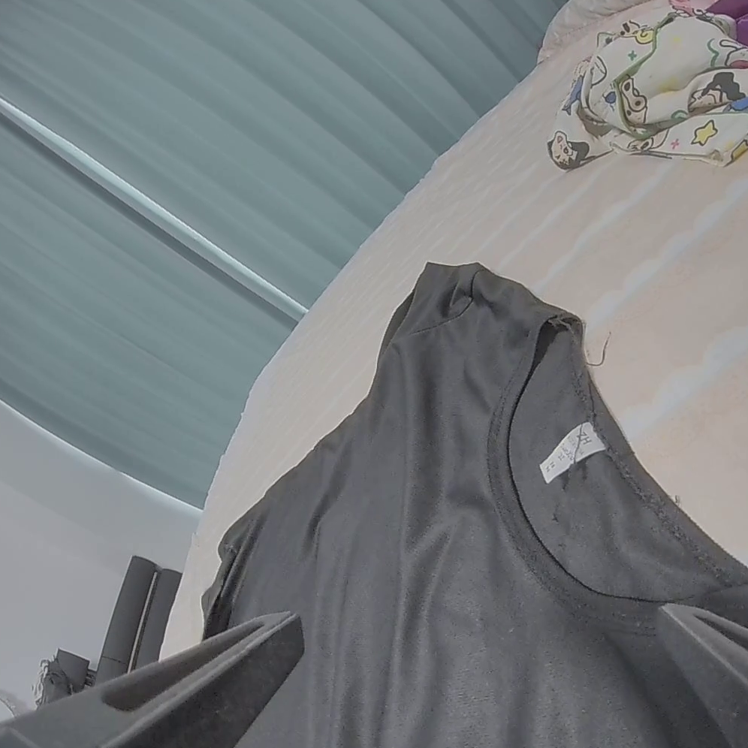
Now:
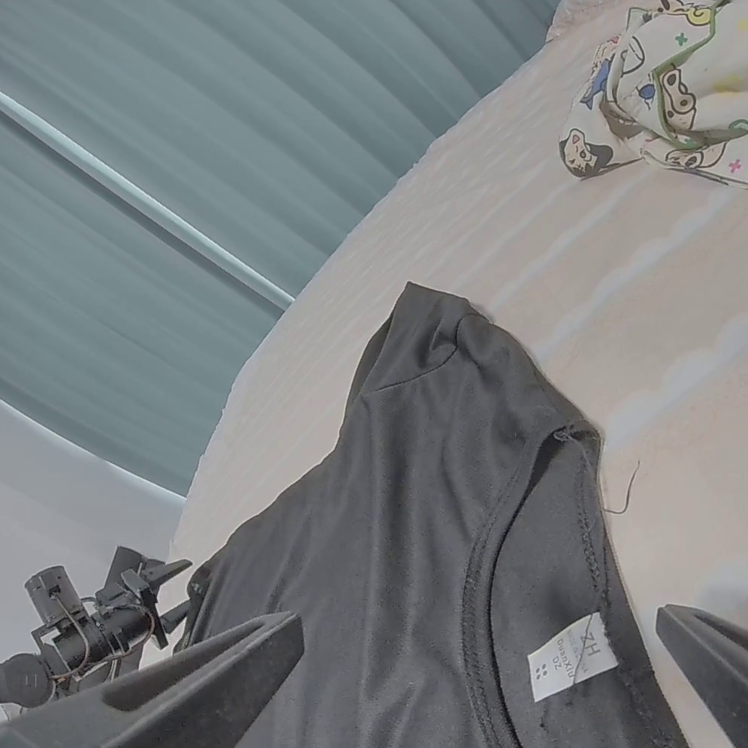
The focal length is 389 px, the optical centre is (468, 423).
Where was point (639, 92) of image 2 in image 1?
[605, 99]
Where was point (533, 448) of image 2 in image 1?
[534, 334]
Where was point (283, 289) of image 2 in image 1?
[296, 300]
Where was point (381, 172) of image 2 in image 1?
[387, 188]
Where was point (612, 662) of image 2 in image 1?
[601, 446]
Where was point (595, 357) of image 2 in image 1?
[577, 281]
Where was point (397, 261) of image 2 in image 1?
[415, 254]
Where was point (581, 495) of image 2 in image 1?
[571, 360]
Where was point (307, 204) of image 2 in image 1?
[319, 219]
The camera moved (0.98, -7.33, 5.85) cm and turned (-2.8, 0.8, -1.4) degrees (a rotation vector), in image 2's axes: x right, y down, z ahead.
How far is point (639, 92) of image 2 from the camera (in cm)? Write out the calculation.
Match in image 1: (605, 99)
Lens distortion: too large to triangulate
Depth ≈ 19.4 cm
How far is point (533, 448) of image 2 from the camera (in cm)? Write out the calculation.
Match in image 1: (534, 334)
Lens distortion: small
Without the rotation = (534, 334) rotated by (2.8, -0.8, 1.4) degrees = (532, 316)
Disparity in y = 316 − 448 = -132 px
Pixels from centre = 316 − 423 = -107 px
Depth = (focal length × move down − pixels from centre × move ahead) ÷ disparity = (389 × (-7.33) − (-107) × 5.85) ÷ (-132) = (-2851.37 − (-625.95)) ÷ (-132) = -2225.42 ÷ (-132) = 16.9 cm
